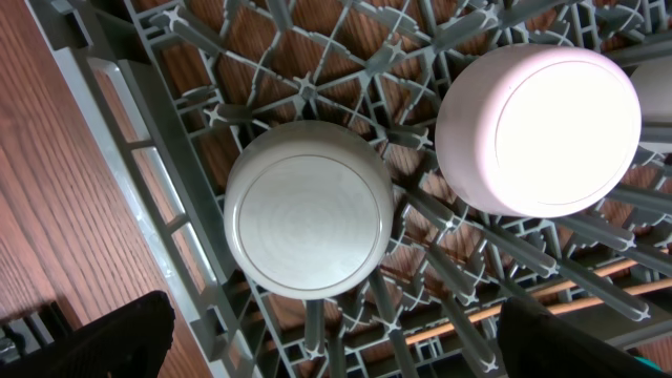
(1) What's the depth of the grey bowl at (307, 209) in this frame? A rough figure will do.
Solution: Approximately 19 cm.
(2) Work out how far the surface at (547, 129) is from the camera's viewpoint. A rough figure will do.
Solution: Approximately 19 cm.
(3) Give me the direct distance from the surface at (547, 129) to the grey bowl at (307, 209). A rough figure will do.
Solution: Approximately 14 cm.
